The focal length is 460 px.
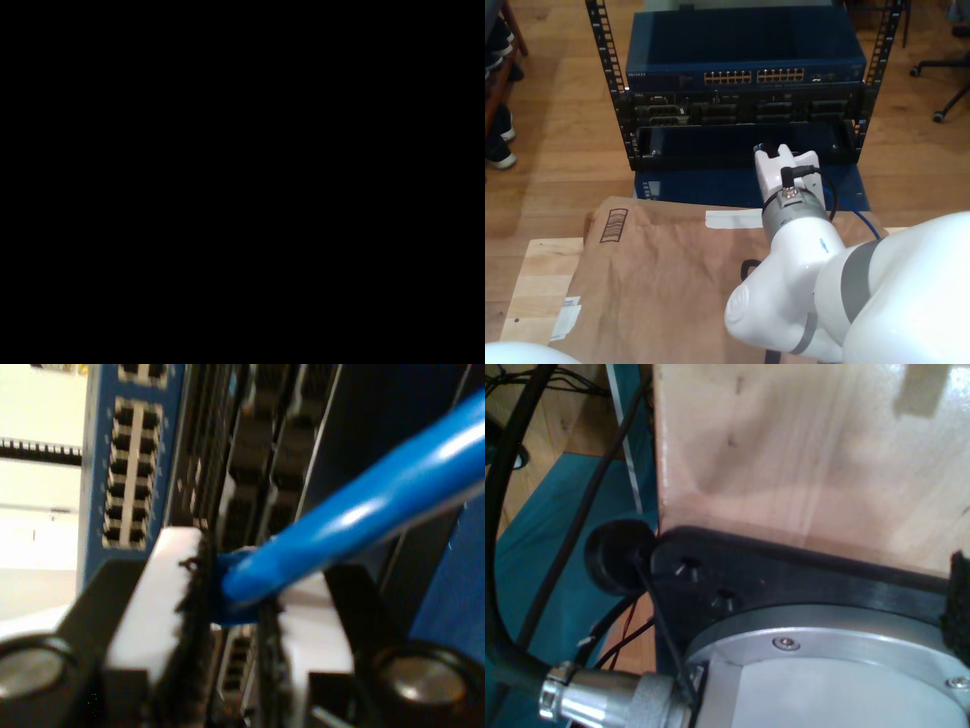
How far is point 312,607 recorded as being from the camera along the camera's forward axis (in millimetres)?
78

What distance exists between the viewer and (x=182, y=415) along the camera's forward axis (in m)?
0.26

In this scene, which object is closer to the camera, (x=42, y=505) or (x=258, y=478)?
(x=258, y=478)

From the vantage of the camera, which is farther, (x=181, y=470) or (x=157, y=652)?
(x=181, y=470)

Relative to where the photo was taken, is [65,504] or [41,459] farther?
[65,504]

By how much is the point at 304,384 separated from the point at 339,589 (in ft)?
0.69

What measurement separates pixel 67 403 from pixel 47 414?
130mm

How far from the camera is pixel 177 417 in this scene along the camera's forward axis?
26.6 cm

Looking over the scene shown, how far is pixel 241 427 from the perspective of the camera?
0.27 metres

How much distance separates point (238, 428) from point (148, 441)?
0.05 m

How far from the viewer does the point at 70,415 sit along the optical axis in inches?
103.51

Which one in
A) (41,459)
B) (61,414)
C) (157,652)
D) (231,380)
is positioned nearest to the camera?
(157,652)

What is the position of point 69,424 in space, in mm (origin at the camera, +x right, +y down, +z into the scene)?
(-1009, -678, 2626)

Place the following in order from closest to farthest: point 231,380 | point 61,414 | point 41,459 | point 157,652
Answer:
point 157,652
point 231,380
point 41,459
point 61,414

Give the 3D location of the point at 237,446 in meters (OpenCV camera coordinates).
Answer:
(-0.006, -0.058, 0.276)

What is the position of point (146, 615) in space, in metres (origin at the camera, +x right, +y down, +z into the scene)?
(-0.016, 0.011, 0.073)

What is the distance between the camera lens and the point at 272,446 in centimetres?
28.5

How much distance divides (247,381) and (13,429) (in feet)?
8.77

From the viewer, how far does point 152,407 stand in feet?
0.85

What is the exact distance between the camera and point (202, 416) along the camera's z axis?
0.27 m

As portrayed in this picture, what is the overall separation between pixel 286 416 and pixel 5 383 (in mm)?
2745

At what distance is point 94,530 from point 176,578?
0.21m

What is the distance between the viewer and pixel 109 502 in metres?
0.28
